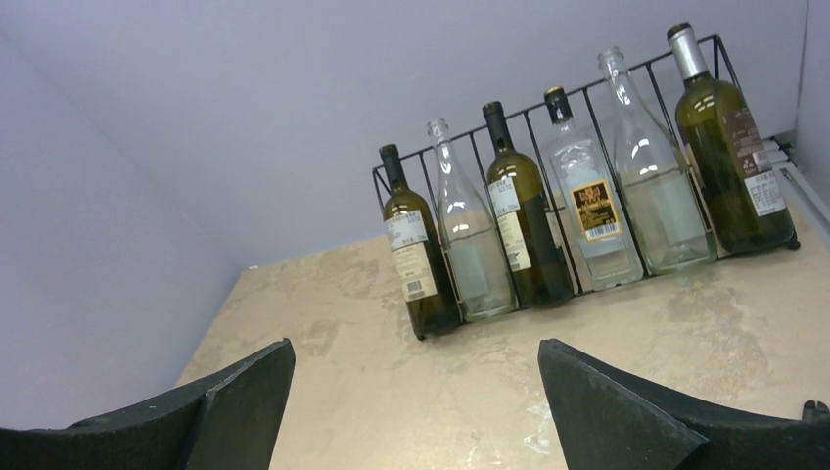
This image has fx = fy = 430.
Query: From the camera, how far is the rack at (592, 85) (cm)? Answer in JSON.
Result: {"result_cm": 57.7}
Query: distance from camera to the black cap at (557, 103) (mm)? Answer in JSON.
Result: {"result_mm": 576}
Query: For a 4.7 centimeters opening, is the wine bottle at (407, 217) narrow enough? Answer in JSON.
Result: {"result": false}
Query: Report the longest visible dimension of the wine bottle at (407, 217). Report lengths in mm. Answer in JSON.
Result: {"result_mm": 292}
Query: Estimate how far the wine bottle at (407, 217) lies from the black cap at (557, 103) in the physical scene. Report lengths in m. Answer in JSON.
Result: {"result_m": 0.260}
